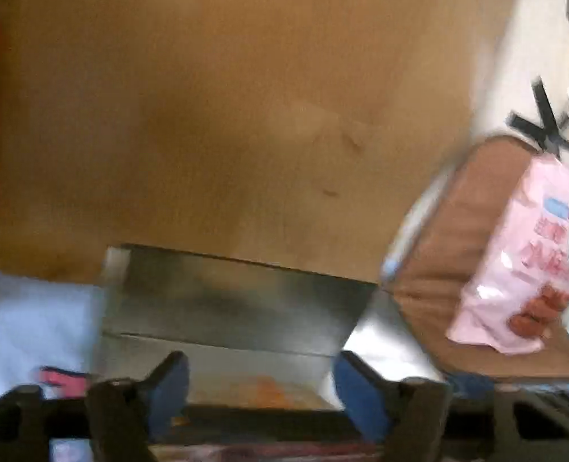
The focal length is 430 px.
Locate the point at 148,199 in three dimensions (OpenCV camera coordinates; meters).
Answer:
(-0.114, -0.027, 0.343)

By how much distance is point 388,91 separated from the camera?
13.14 inches

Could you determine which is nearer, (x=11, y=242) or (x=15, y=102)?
(x=15, y=102)

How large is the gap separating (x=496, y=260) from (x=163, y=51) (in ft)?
1.207

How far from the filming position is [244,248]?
0.401m

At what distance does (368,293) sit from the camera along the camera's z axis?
0.310 meters

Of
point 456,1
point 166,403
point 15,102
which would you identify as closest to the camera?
point 166,403

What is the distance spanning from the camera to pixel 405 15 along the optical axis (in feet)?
0.972

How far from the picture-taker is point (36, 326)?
25.9 centimetres

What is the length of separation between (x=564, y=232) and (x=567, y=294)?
0.292 ft

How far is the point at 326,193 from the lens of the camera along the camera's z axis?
387mm

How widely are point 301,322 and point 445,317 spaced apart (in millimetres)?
228

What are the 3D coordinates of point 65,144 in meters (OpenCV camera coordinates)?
(-0.169, -0.070, 0.295)

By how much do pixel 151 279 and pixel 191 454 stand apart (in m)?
0.111

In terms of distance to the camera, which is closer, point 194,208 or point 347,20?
point 347,20

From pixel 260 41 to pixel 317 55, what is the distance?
45 millimetres

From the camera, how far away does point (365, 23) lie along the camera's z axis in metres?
0.295

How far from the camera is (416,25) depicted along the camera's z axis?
303 mm

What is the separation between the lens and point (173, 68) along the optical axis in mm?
288

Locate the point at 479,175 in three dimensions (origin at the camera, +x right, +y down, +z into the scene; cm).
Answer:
(20.5, -6.1, 41.0)

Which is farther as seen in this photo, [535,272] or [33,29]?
[535,272]

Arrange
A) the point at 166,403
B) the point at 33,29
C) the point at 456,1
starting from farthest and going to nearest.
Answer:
the point at 456,1, the point at 33,29, the point at 166,403

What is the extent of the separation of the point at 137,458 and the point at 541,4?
0.482m
